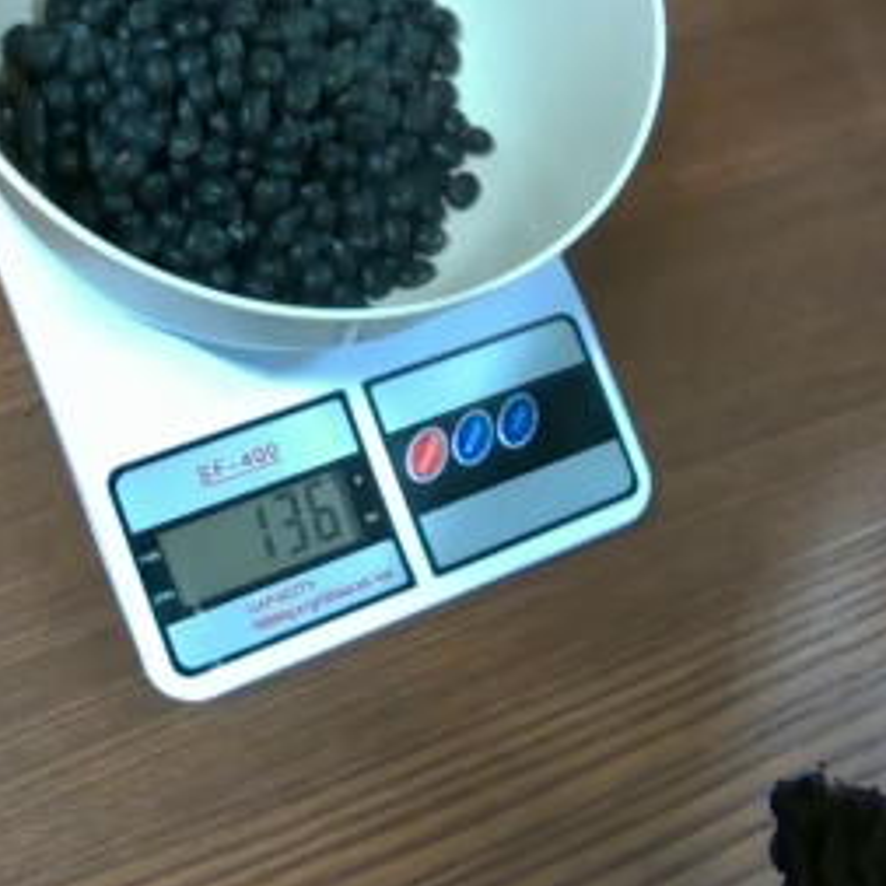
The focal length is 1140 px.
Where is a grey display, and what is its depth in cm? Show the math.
Pixel: (292, 523)
Opposite edges: (173, 573), (348, 501)
Size in the image = sqrt((348 - 173)^2 + (573 - 501)^2) = 189 px
Physical size ≈ 4.9 cm
Distance = focal length * physical size / size in the image = 1140 * 4.9 / 189 = 29.6 cm
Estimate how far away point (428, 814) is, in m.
0.302
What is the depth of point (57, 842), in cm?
28.2
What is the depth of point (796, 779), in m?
0.324
